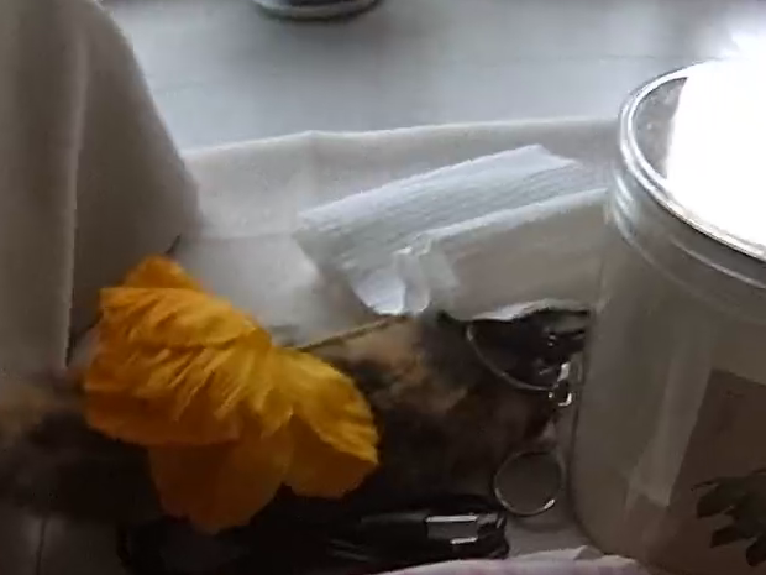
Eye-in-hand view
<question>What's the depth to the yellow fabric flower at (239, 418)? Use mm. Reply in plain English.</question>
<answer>In camera coordinates, the yellow fabric flower at (239, 418) has a depth of 172 mm.</answer>
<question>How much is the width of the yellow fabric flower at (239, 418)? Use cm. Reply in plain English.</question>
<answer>For the yellow fabric flower at (239, 418), the width is 4.0 cm.</answer>
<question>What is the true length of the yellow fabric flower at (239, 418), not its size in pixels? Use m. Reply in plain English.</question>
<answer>Measured along its longest side, the yellow fabric flower at (239, 418) is about 0.057 m.</answer>
